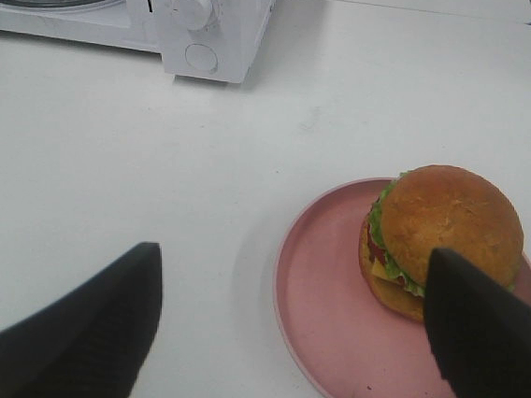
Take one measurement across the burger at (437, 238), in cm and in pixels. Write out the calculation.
Actual size ≈ 11.6 cm
Edges: (360, 265), (515, 211)
Size in pixels = √((515 - 360)² + (265 - 211)²) = 164 px
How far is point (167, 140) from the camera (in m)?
0.48
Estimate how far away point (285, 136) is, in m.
0.49
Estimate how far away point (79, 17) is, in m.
0.53
